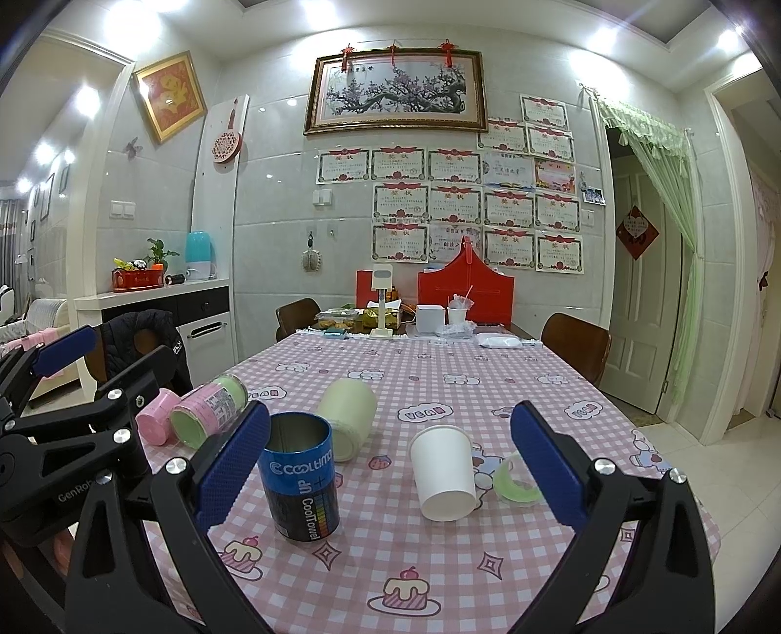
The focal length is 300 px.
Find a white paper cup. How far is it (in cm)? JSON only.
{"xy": [443, 472], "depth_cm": 25.3}
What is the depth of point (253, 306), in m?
1.599
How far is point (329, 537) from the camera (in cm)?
22.2
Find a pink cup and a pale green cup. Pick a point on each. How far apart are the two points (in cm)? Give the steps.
Pink cup: at (156, 423), depth ≈ 29.8 cm
Pale green cup: at (349, 422), depth ≈ 33.6 cm
Offset across the image ≈ 26.8 cm
Depth offset = 33.6 - 29.8 = 3.8 cm
Distance = √(offset across the image² + depth offset²) = √(26.8² + 3.8²) = 27.1 cm
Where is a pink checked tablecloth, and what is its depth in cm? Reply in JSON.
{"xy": [439, 560], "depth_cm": 19.7}
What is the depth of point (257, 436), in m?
0.097
